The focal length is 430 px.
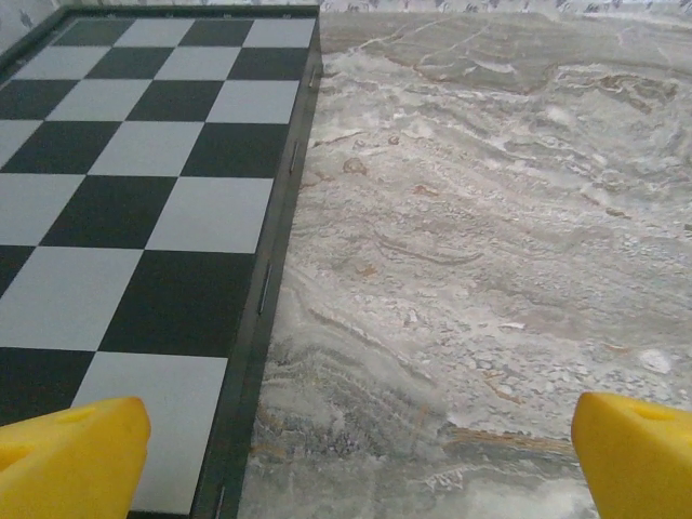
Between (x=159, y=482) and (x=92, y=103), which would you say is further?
(x=92, y=103)

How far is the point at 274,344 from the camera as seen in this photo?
172mm

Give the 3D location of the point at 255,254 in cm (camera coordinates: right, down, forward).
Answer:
(-3.4, -0.2, 14.9)

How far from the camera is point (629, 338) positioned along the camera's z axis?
17.0 centimetres

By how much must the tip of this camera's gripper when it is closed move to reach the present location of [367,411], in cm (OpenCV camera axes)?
(0.4, 2.0, 6.1)

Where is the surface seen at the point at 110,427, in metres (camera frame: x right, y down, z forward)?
(-0.046, 0.032, 0.081)

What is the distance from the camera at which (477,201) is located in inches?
8.76

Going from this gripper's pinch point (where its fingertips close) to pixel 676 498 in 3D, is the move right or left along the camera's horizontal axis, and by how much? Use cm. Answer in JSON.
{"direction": "right", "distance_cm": 4.9}

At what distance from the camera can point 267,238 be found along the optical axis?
162 mm

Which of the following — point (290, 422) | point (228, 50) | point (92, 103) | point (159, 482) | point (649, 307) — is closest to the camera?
point (159, 482)

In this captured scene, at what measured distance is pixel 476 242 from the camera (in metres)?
0.204

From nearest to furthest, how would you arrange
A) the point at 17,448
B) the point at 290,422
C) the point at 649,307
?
1. the point at 17,448
2. the point at 290,422
3. the point at 649,307

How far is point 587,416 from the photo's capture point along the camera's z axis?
0.087 metres

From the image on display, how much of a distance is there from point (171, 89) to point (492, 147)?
7.19 inches

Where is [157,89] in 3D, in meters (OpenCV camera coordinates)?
(-0.102, -0.090, 0.221)

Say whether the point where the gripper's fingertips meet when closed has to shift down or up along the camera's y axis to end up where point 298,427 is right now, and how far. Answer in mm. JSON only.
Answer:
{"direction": "down", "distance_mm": 25}

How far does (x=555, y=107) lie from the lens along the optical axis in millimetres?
278

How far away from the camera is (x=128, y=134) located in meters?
0.196

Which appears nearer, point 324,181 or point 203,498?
point 203,498

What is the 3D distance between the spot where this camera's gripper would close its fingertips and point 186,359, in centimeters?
5.9

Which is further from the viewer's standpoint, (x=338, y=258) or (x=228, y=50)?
(x=228, y=50)

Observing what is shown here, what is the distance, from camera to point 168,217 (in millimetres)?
161

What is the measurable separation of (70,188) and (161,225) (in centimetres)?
4.9

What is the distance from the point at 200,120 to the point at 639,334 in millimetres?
215

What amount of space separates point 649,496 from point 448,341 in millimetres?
102

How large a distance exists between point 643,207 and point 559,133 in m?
0.069

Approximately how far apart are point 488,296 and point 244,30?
0.220m
